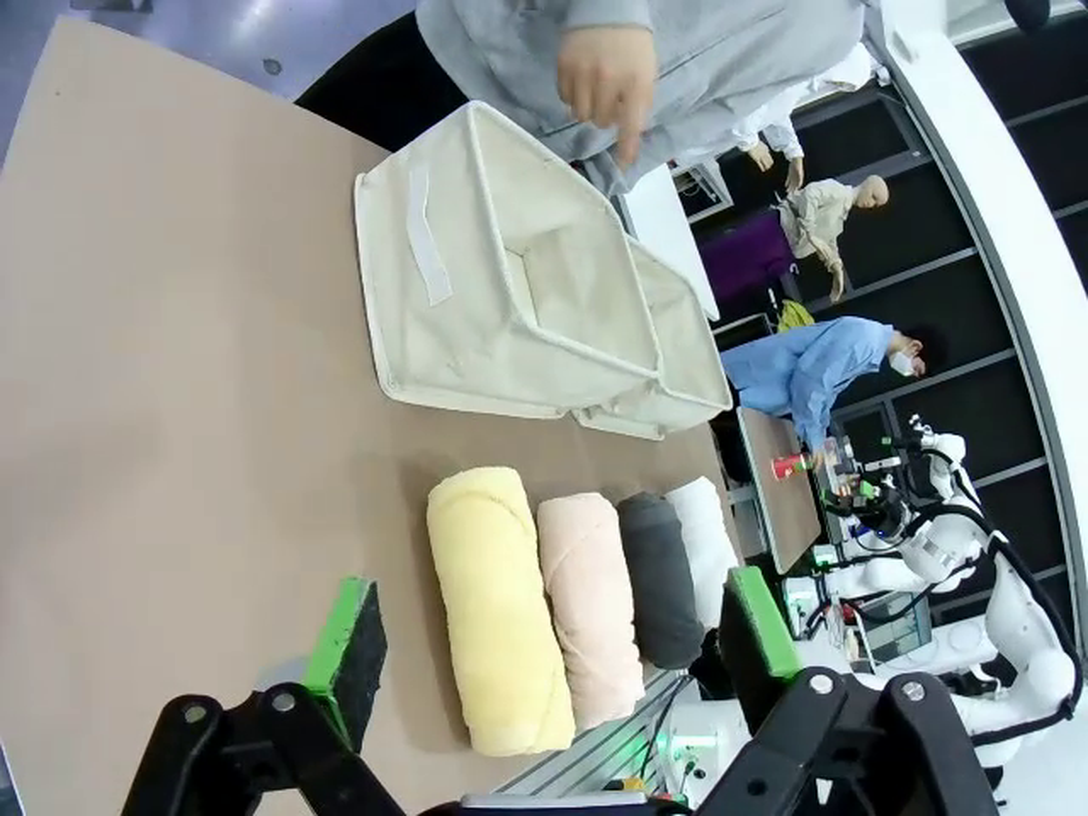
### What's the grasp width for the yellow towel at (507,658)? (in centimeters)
It's about 7.4 cm across.

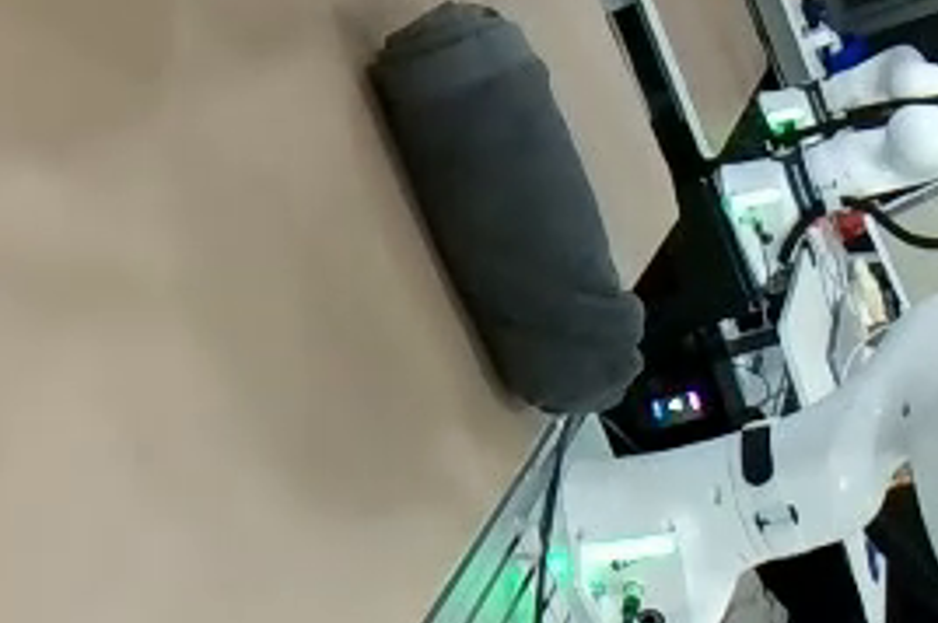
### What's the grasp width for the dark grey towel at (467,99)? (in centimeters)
It's about 7.8 cm across.

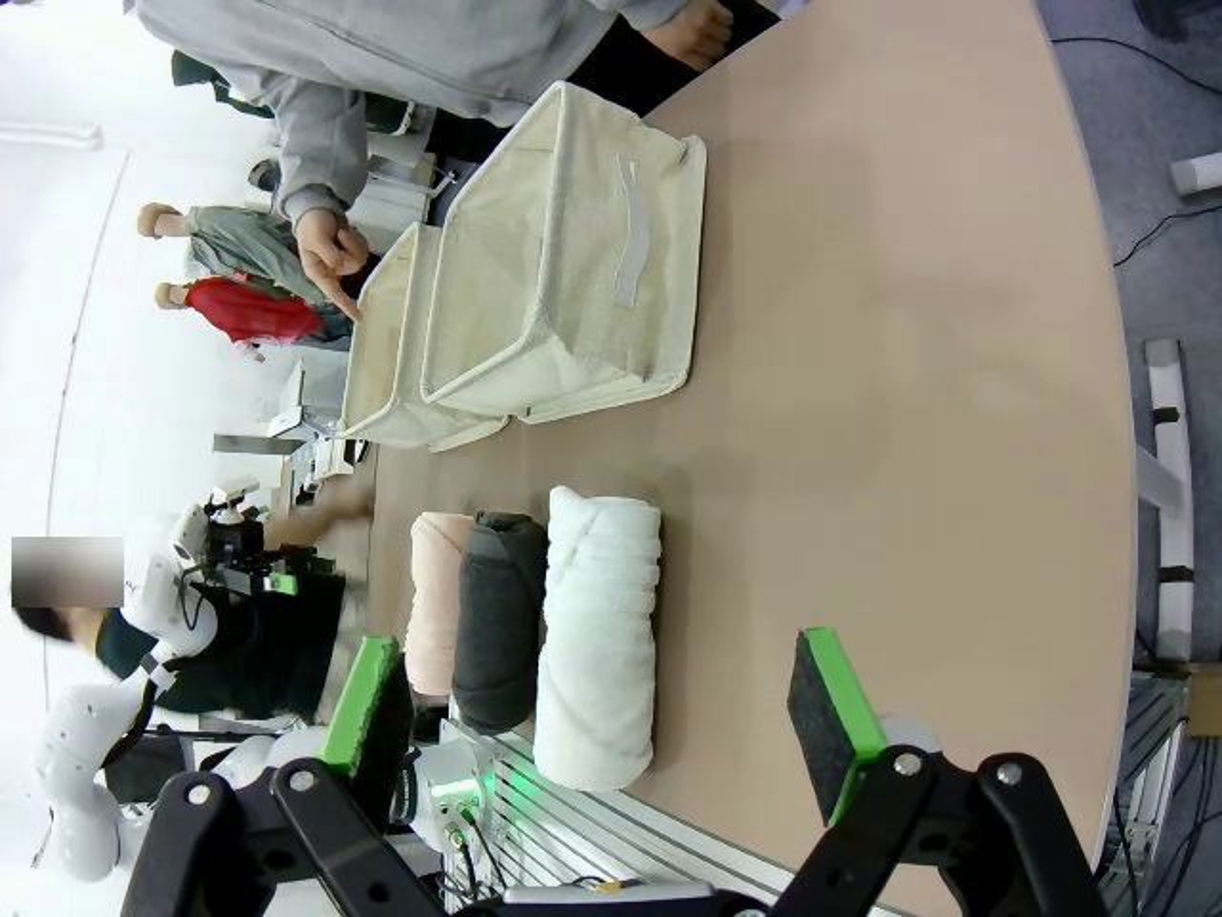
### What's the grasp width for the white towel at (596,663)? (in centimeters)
It's about 7.6 cm across.

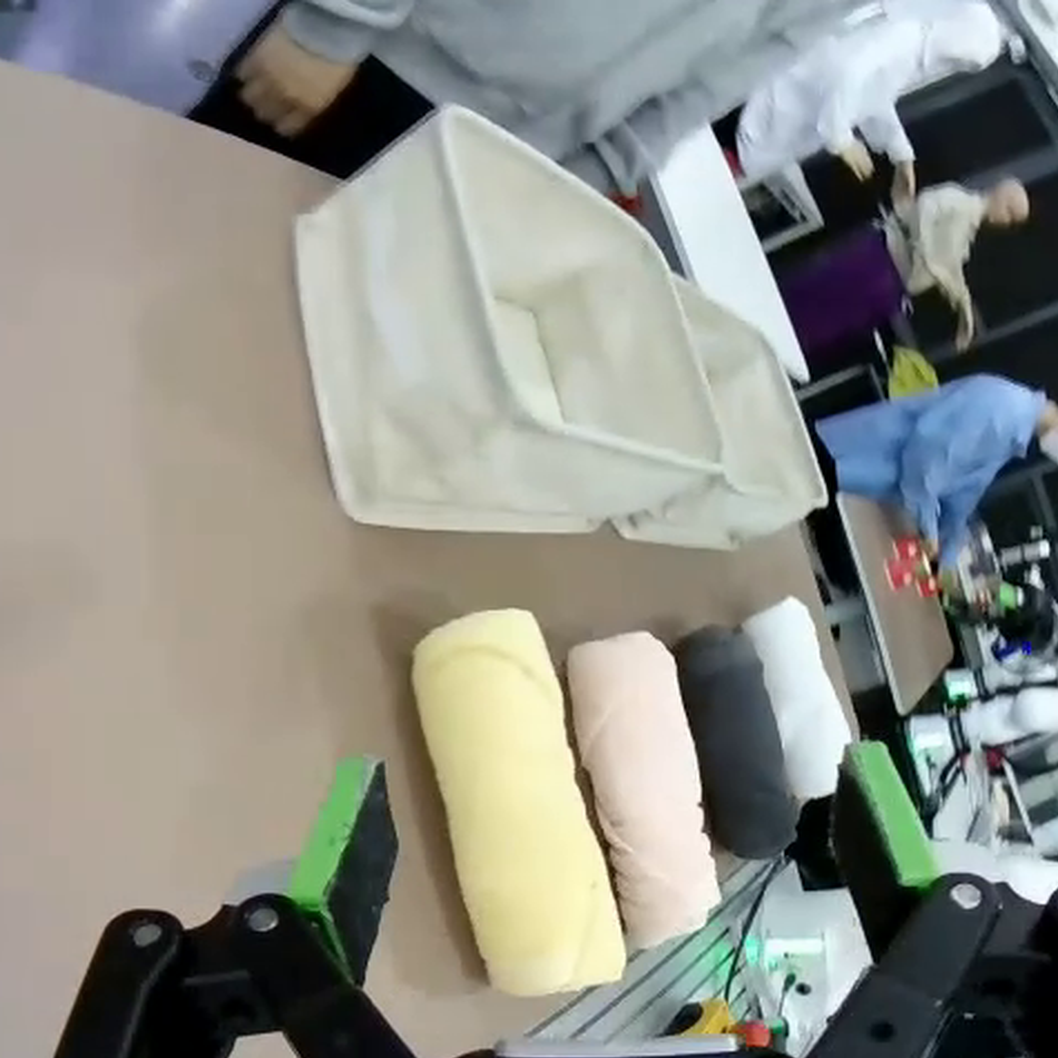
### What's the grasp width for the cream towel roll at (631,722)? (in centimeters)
It's about 7.4 cm across.

